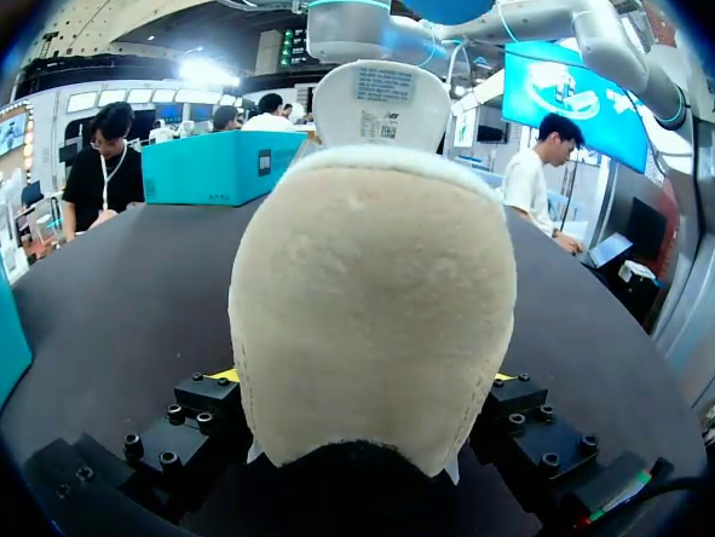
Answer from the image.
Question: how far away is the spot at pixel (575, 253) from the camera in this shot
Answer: approximately 0.902 metres

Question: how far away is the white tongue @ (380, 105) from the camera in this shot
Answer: approximately 0.109 metres

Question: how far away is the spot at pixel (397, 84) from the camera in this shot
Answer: approximately 0.101 metres

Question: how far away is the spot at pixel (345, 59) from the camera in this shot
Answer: approximately 0.247 metres

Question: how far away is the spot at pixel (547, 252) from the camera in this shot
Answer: approximately 0.364 metres

